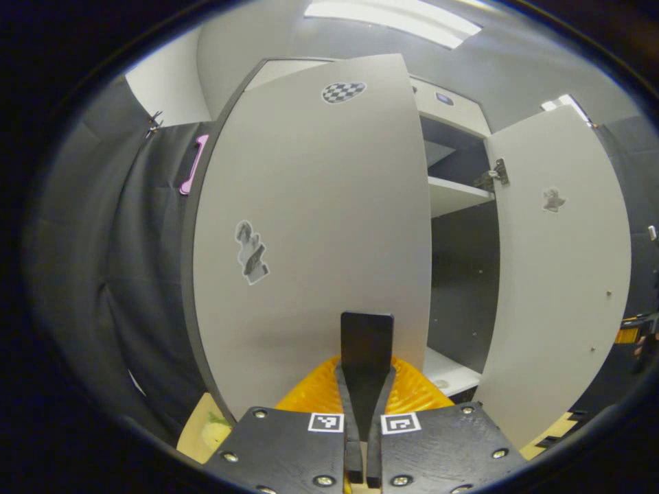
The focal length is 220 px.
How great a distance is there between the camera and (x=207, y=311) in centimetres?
14.7

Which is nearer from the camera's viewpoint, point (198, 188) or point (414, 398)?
point (414, 398)

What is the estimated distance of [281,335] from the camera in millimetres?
150

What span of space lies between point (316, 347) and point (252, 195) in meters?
0.14

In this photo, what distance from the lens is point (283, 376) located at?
0.485 feet

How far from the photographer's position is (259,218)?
153 mm

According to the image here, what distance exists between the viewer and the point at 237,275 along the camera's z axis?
151 millimetres

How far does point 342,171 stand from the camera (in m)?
0.15

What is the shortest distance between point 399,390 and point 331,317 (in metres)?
0.08

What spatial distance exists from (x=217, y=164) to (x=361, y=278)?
0.15 metres

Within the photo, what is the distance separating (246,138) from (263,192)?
60 millimetres

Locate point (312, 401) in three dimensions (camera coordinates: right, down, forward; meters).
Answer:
(-0.011, 0.081, 0.078)

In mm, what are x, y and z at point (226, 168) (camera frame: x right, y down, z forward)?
(-84, -70, 152)

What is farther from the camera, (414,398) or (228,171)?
(228,171)

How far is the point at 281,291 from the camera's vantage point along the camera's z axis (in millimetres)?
152

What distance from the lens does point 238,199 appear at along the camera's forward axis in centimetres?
15.3
